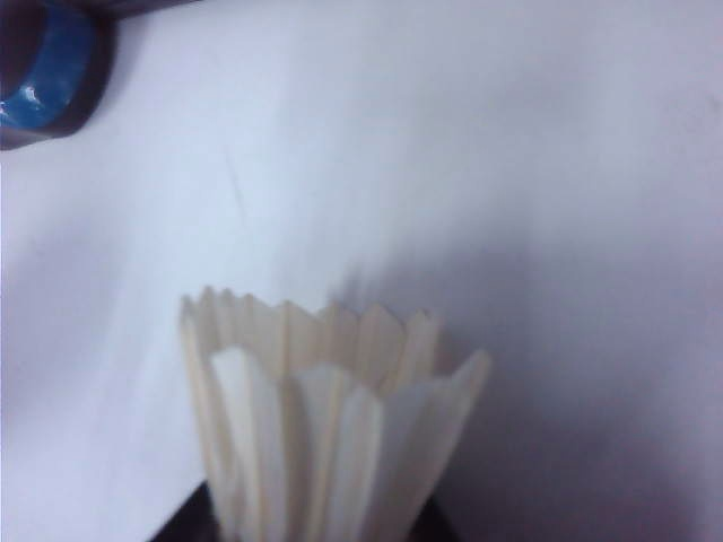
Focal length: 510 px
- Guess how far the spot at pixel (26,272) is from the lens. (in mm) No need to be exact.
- 203 millimetres
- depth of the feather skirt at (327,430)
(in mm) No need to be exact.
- 69 millimetres
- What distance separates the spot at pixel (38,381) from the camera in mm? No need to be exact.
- 181 millimetres
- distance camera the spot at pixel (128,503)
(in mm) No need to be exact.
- 146 millimetres
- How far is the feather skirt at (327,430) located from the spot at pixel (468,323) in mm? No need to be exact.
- 53 millimetres
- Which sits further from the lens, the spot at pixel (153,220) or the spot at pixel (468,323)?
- the spot at pixel (153,220)
